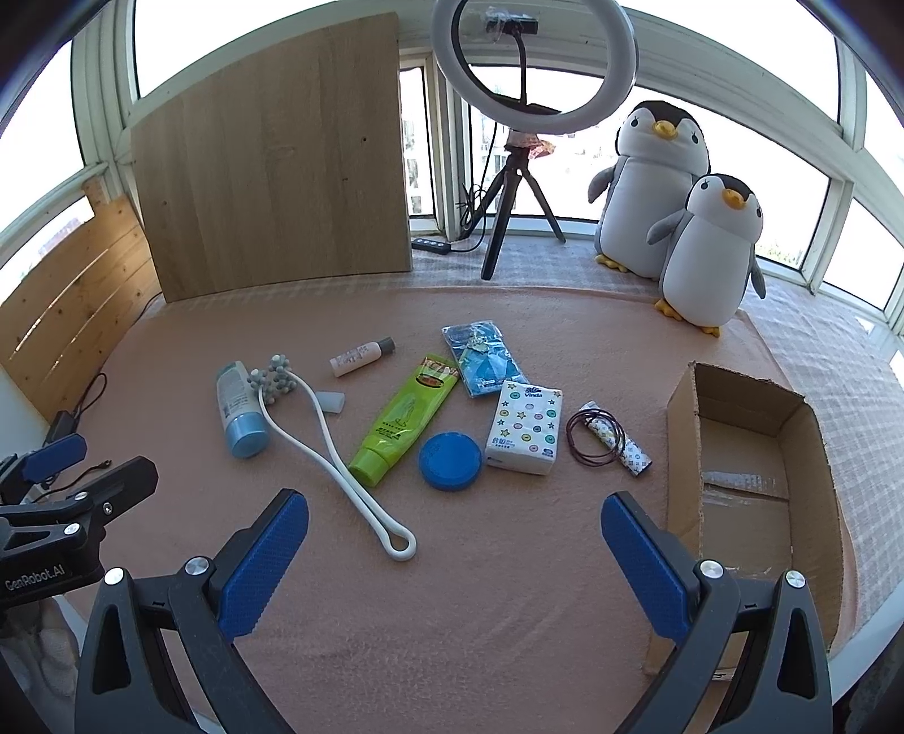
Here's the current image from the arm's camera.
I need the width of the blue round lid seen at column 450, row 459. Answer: 50 mm
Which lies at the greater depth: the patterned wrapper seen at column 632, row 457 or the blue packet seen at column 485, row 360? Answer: The blue packet
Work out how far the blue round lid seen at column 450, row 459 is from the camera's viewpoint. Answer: 275 mm
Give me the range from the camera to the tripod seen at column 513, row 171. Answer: 409 mm
